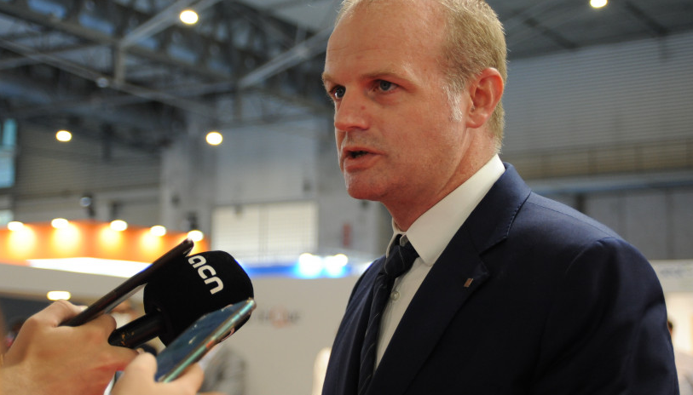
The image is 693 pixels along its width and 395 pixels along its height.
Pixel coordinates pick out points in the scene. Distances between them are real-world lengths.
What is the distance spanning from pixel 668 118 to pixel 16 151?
55.9ft

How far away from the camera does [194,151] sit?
70.0ft

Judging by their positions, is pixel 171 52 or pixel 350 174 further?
pixel 171 52

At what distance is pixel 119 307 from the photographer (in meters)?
5.43

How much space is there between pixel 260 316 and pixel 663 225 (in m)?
12.0

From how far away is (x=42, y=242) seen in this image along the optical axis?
370 inches

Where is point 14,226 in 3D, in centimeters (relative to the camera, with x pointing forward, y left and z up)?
(938, 384, -34)

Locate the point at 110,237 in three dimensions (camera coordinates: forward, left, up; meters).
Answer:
(9.90, 2.88, -0.48)

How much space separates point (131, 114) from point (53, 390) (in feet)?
64.3

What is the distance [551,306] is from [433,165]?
0.36 m

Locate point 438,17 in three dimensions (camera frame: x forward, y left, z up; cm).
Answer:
(146, -17, 32)

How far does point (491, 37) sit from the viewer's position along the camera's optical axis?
60.0 inches

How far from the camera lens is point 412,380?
1241 mm

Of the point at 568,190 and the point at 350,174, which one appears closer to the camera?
the point at 350,174

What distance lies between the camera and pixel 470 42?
1482 mm

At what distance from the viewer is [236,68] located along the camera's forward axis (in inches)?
607

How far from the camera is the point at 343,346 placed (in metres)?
1.59

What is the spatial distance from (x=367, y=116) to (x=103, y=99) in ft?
56.0

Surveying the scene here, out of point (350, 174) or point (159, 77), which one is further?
point (159, 77)

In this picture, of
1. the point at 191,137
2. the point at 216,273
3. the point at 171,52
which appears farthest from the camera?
the point at 191,137

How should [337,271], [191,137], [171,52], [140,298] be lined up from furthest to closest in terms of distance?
[191,137], [171,52], [337,271], [140,298]

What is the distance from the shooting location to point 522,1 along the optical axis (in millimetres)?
14788

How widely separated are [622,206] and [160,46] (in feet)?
33.4
